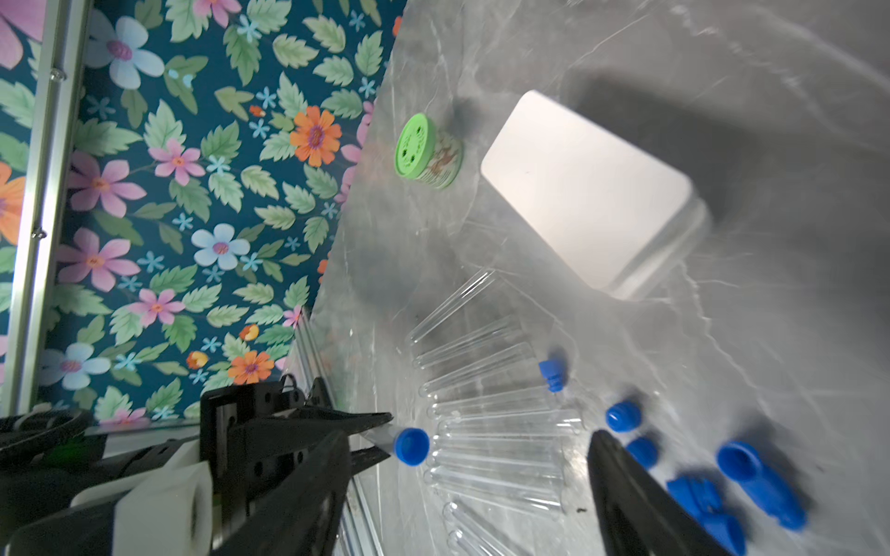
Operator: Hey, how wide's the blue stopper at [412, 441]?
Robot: 0.7 inches.
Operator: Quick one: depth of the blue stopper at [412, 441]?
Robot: 6.5 inches.
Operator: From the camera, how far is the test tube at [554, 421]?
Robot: 8.9 inches.
